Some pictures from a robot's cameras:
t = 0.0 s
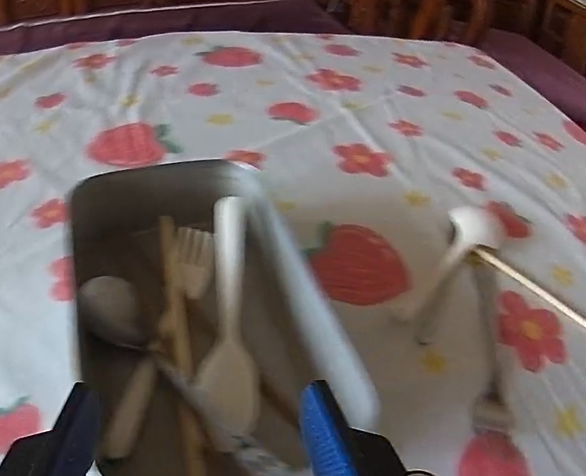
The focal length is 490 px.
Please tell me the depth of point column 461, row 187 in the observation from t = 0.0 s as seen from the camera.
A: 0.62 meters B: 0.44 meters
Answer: B
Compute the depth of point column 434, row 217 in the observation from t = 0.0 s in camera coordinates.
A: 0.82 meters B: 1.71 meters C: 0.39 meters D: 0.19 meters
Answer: C
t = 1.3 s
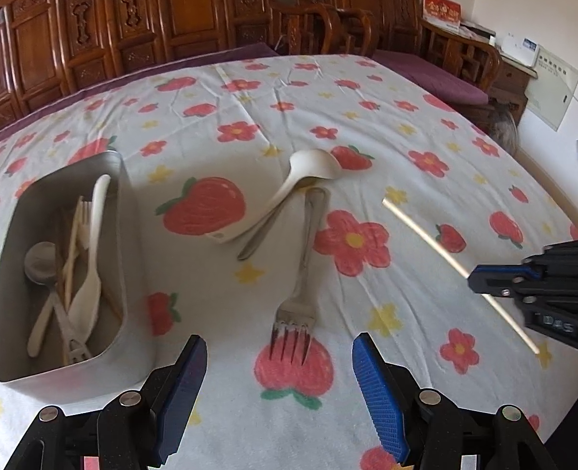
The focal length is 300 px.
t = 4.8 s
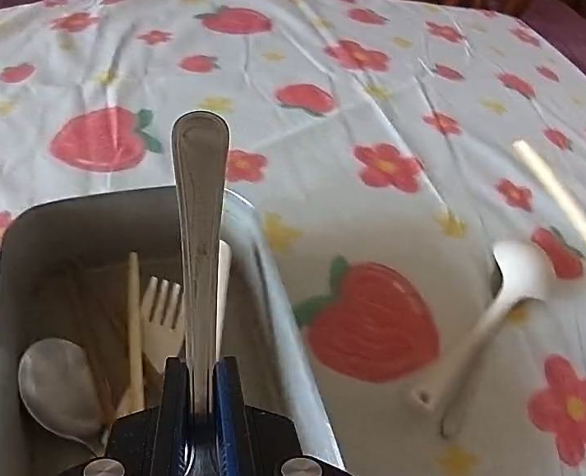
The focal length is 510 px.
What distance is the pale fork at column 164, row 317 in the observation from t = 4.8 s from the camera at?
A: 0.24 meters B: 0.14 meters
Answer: A
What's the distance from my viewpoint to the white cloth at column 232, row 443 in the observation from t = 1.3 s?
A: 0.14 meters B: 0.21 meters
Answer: A
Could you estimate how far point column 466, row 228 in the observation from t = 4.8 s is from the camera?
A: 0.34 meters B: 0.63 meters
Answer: A
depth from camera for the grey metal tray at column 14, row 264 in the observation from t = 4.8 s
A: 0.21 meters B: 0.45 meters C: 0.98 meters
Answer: A
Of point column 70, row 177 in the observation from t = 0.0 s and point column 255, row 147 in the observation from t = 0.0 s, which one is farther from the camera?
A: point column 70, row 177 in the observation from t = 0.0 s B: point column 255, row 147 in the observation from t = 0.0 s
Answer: B
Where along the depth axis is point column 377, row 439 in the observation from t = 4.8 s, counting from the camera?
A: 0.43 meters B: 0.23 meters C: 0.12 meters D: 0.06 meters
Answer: B
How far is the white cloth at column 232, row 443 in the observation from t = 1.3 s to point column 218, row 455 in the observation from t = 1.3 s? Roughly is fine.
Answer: 0.01 meters
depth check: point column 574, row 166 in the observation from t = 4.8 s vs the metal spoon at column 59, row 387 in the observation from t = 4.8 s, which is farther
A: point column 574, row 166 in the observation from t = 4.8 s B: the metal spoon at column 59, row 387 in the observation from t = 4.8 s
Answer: A
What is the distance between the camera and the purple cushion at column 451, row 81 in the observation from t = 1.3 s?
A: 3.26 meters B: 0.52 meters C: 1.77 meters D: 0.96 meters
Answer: D
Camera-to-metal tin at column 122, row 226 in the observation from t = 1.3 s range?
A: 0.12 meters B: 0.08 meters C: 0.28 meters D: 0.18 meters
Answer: D
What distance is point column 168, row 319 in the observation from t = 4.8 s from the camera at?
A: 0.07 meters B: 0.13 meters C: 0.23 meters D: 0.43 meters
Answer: C
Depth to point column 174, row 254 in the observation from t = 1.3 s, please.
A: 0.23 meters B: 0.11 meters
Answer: A
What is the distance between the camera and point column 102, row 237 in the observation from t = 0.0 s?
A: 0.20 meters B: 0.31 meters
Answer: B
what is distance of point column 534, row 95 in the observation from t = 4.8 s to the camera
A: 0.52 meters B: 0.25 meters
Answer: A
